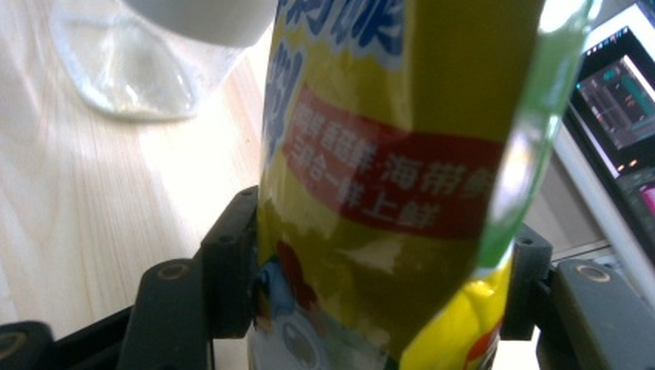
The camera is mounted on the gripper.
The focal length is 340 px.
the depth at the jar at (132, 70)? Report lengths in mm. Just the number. 179
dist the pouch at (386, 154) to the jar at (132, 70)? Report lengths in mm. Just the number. 182
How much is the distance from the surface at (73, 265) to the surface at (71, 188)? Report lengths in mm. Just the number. 34
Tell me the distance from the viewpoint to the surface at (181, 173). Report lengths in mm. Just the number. 179
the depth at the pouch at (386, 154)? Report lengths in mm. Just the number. 48
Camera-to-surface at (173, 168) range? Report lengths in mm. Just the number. 177
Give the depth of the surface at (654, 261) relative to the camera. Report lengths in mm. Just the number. 1054
